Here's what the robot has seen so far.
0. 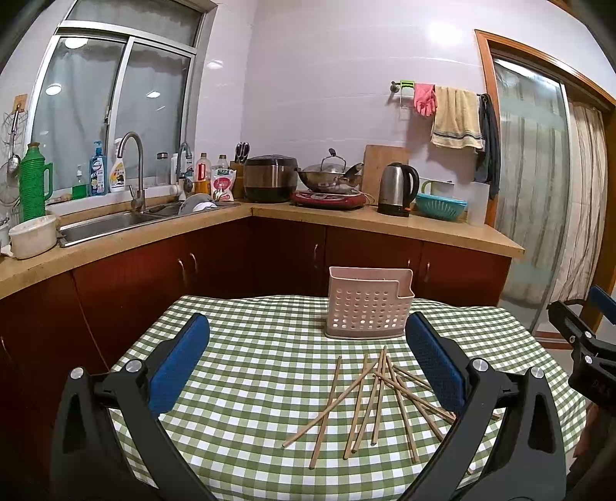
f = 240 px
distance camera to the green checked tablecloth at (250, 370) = 383mm
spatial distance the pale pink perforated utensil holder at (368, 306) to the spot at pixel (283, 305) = 247mm
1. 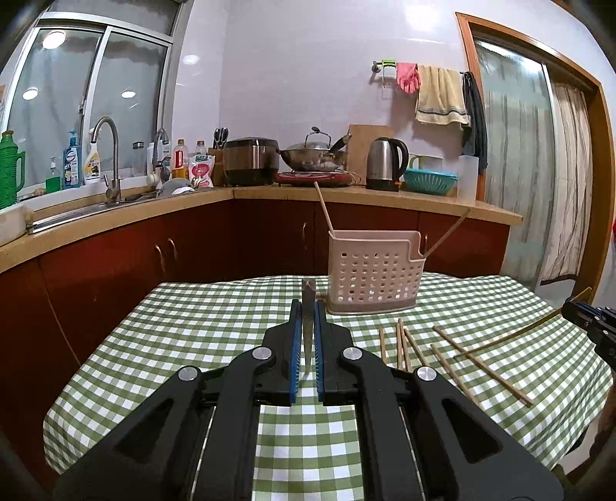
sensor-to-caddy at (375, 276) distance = 406mm
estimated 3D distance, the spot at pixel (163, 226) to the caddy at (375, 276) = 607mm
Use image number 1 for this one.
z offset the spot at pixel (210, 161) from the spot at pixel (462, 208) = 451mm
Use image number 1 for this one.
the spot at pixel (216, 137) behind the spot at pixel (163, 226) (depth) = 505mm
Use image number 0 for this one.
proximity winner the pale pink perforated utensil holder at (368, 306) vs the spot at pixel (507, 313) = the pale pink perforated utensil holder at (368, 306)
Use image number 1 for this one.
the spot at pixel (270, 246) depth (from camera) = 955mm
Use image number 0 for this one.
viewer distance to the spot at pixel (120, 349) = 492mm
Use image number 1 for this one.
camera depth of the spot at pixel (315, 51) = 1121mm
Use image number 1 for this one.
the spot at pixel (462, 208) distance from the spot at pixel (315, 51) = 1301mm
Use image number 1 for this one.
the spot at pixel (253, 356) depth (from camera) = 75mm
